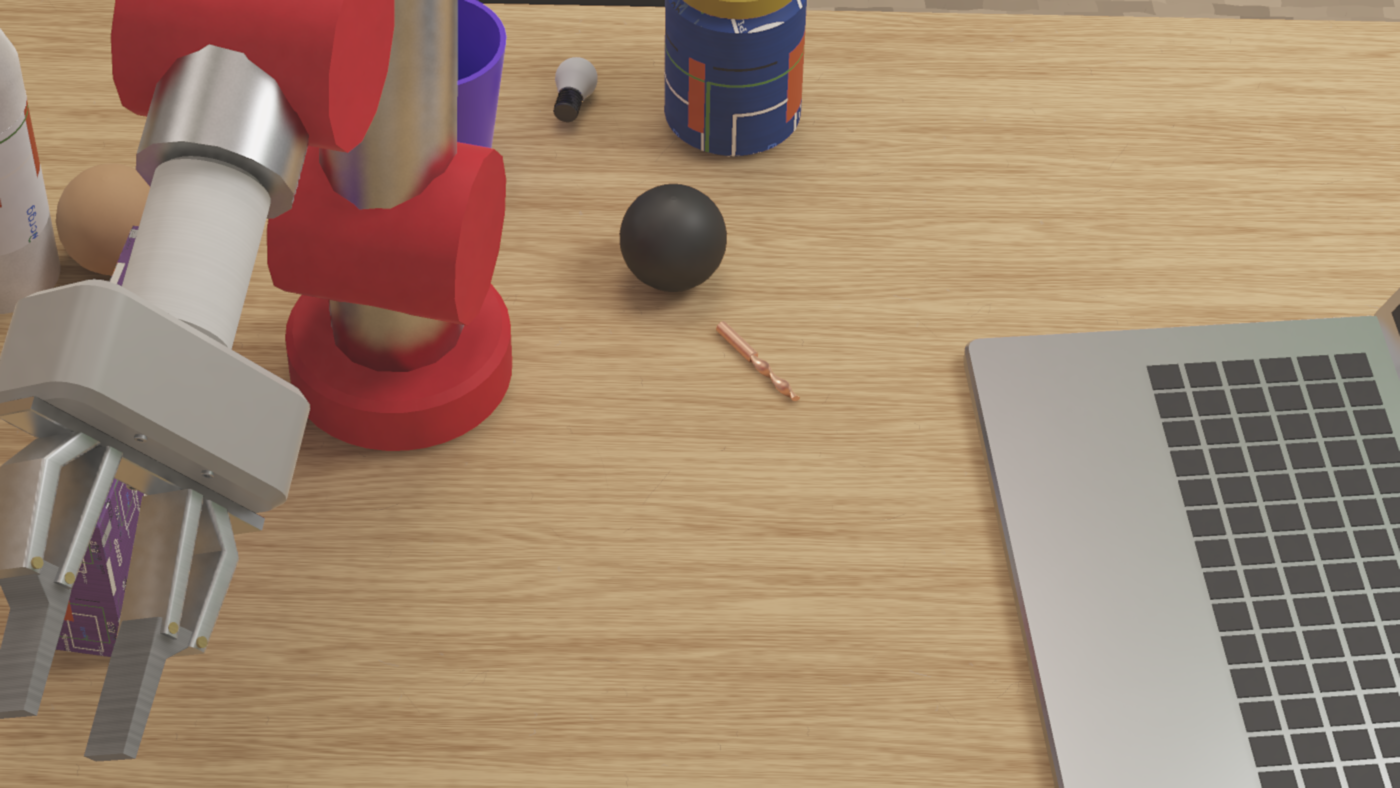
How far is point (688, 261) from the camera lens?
1.471 metres

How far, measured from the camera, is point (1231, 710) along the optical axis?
4.311ft

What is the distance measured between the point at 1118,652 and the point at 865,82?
0.418 meters

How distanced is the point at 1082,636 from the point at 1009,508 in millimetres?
82

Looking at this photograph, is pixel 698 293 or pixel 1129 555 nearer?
pixel 1129 555

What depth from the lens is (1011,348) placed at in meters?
1.466

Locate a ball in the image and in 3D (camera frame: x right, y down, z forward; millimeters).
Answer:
(673, 237), at (-13, -78, 1467)

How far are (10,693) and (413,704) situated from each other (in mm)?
291

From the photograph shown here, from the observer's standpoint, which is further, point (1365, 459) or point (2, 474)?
point (1365, 459)

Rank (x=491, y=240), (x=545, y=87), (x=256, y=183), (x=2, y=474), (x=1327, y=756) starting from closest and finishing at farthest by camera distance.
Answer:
1. (x=2, y=474)
2. (x=256, y=183)
3. (x=1327, y=756)
4. (x=491, y=240)
5. (x=545, y=87)

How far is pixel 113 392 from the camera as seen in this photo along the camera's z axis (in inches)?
42.49

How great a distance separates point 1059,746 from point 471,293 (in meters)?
0.345

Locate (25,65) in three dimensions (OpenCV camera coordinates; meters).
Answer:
(-0.372, -0.181, 1.620)

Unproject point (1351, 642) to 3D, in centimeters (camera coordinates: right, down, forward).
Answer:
(29.7, 11.3, 134.0)

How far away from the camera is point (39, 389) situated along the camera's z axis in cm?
107.8

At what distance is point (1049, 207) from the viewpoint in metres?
1.554

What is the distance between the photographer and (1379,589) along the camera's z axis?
4.472ft

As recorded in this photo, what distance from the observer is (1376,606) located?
135.6cm
